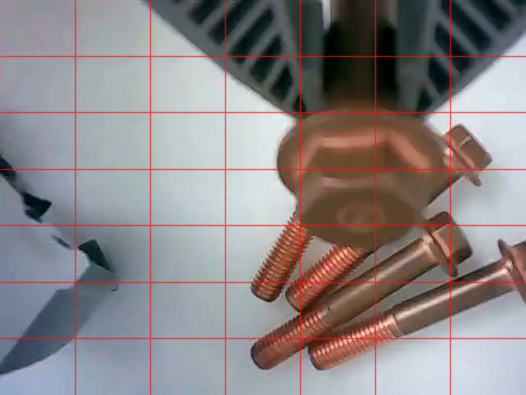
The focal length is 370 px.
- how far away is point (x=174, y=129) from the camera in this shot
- That's 23.2 cm.
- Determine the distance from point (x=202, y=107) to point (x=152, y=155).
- Close to 4.3 cm.
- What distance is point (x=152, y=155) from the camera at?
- It's roughly 23.2 cm from the lens.
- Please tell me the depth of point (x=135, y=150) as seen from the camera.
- 23.1 cm or so.
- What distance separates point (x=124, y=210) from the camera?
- 23.2 cm or so.
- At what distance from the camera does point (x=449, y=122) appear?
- 24.9 cm from the camera.
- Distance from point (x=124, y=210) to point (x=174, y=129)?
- About 5.9 cm, straight-line.
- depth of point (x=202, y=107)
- 23.3 cm from the camera.
